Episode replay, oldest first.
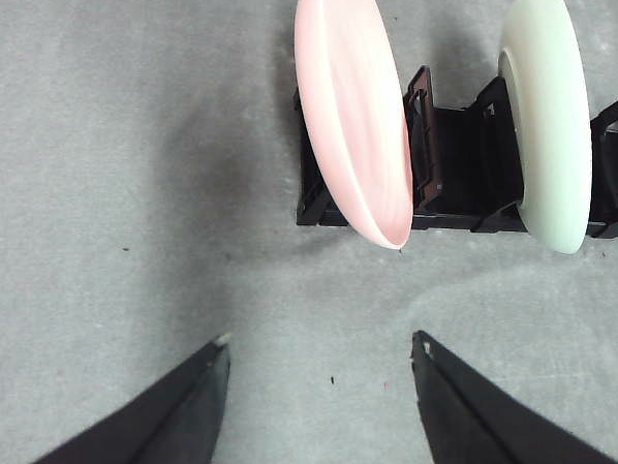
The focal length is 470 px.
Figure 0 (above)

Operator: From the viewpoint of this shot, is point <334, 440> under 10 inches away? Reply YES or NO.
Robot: NO
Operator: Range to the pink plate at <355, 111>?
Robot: 13.0 inches or so.
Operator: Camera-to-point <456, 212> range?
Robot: 15.9 inches, roughly.
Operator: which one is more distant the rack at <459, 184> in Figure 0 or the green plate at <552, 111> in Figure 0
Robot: The rack sits farther back.
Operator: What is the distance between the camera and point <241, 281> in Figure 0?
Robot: Approximately 14.2 inches.
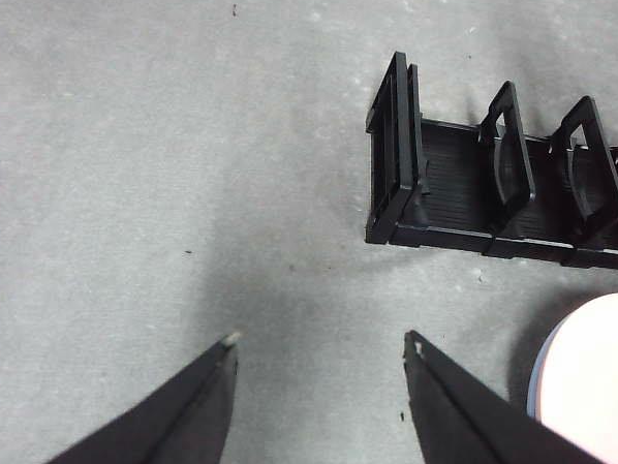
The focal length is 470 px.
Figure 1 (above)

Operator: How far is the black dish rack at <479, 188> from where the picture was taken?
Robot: It's roughly 15.3 inches from the lens.
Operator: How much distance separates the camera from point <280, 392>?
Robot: It's about 11.7 inches away.
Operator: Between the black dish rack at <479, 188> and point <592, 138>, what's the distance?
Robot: About 3.5 inches apart.
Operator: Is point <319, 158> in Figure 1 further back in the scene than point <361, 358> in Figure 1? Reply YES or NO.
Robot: YES
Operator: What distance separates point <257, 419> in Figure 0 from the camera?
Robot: The depth is 13.2 inches.
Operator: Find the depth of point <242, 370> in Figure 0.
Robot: Roughly 13.5 inches from the viewpoint.
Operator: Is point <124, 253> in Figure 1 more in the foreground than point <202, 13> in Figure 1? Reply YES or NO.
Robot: YES
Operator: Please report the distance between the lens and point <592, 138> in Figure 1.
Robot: I'd say 13.8 inches.
